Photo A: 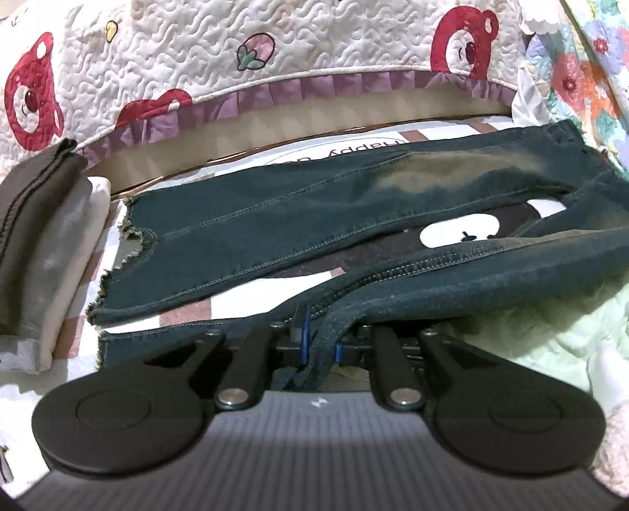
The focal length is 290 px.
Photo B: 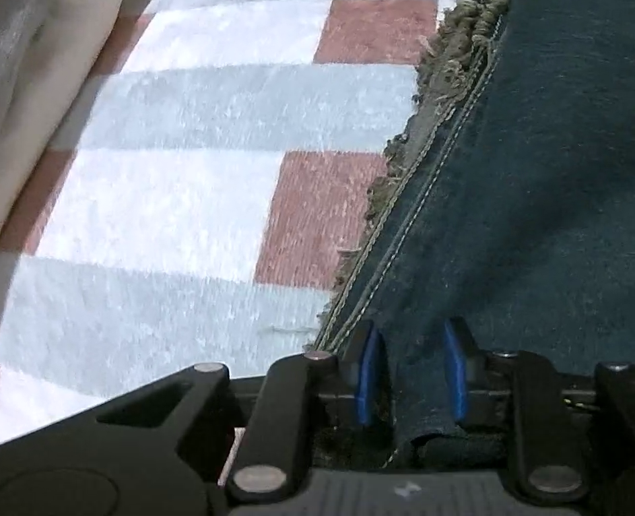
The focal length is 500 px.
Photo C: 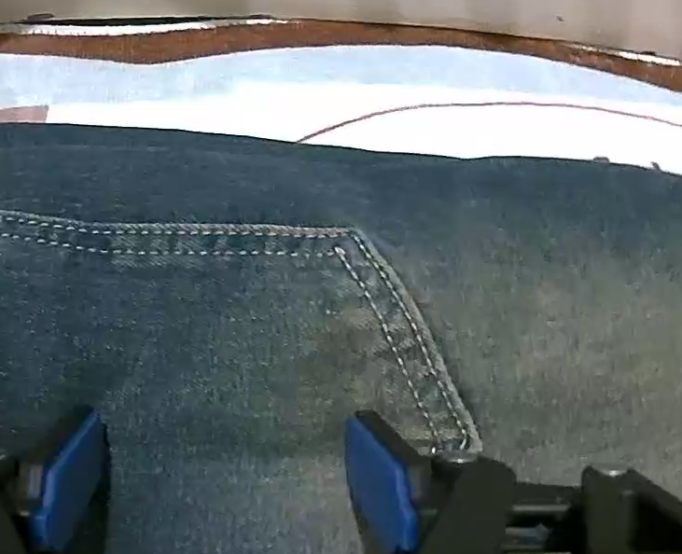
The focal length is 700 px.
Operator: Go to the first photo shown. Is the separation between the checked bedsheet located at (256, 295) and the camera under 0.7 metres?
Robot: yep
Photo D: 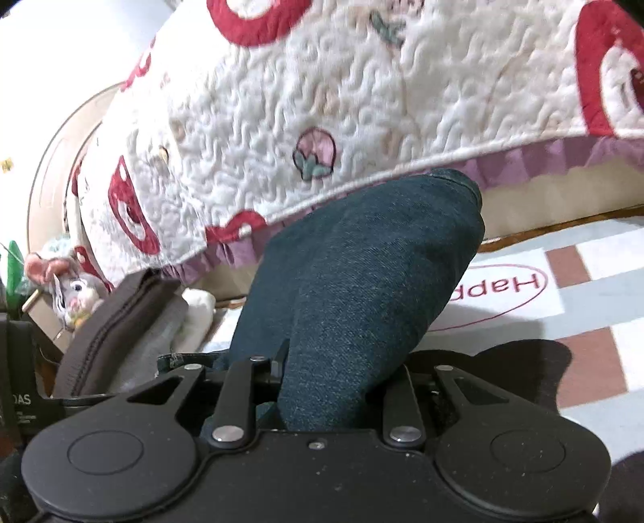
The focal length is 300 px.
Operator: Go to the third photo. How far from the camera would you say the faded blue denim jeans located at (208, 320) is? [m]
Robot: It's roughly 0.149 metres from the lens.
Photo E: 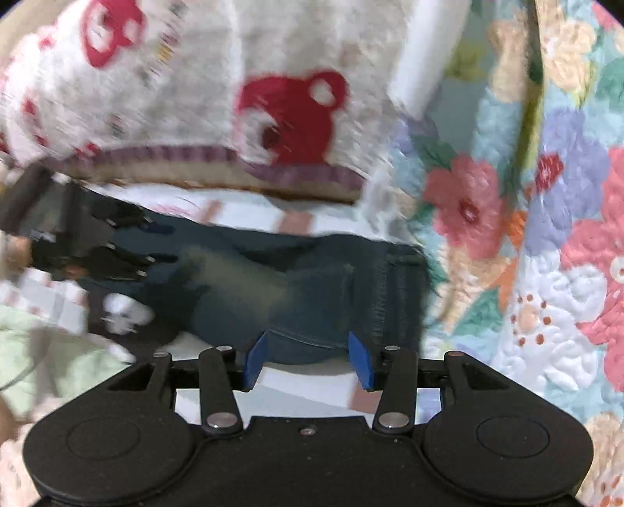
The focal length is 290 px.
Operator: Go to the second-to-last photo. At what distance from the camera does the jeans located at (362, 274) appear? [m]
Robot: About 0.095 metres from the camera.
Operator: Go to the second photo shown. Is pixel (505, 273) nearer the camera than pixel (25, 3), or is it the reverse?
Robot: Pixel (505, 273) sits closer.
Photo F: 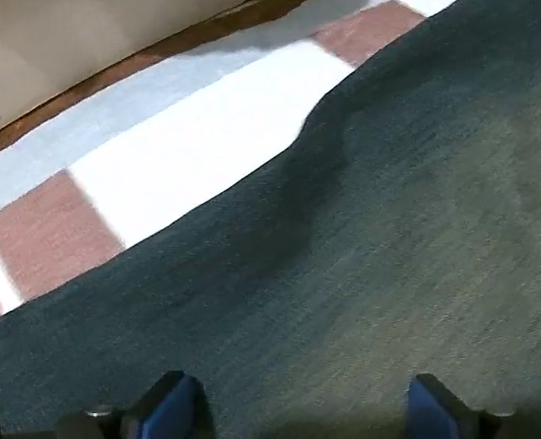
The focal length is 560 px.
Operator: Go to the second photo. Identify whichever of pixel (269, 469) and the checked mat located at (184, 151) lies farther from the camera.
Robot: The checked mat located at (184, 151) sits farther back.
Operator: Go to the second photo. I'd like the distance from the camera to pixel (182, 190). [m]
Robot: I'd say 0.250 metres.
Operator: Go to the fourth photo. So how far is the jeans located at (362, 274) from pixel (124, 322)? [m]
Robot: roughly 0.488 metres
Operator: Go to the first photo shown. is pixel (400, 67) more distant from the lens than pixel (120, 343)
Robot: yep
